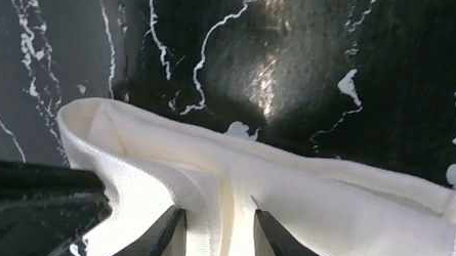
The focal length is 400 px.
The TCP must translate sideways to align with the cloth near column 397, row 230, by fifty-eight millimetres right.
